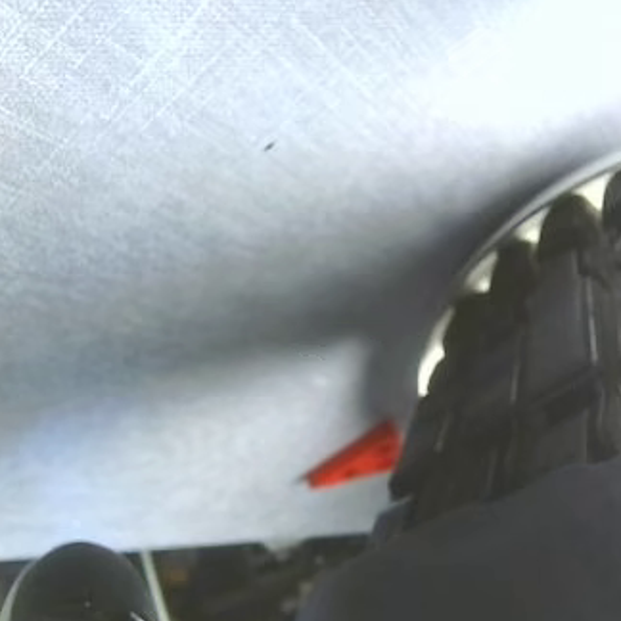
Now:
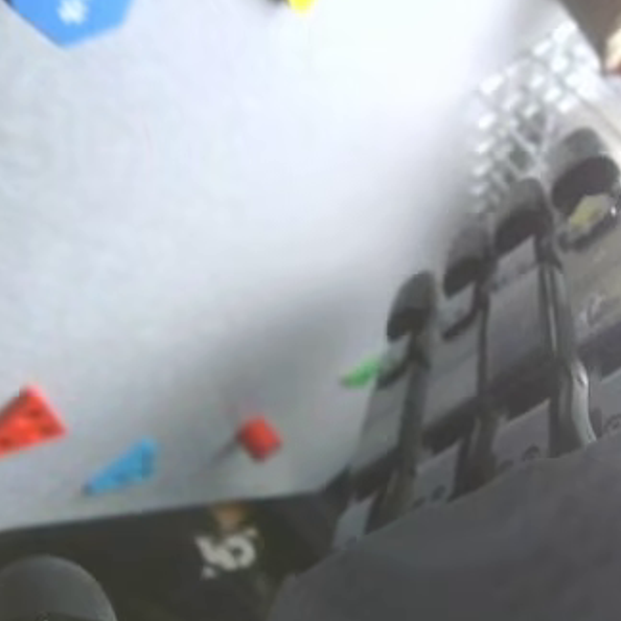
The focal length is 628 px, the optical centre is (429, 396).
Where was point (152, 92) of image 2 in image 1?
out of view
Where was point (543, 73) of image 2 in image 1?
out of view
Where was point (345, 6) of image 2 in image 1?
out of view
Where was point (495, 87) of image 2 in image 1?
out of view
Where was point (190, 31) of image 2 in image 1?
out of view
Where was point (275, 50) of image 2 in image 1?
out of view
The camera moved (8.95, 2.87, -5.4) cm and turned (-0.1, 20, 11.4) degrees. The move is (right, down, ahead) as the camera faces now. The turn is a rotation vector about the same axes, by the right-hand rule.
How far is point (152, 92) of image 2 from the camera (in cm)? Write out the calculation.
In image 1: out of view, so can't triangulate
Depth by eye ≈ 23.0 cm
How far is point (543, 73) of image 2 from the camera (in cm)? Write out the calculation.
In image 1: out of view, so can't triangulate
Depth by eye ≈ 42.0 cm
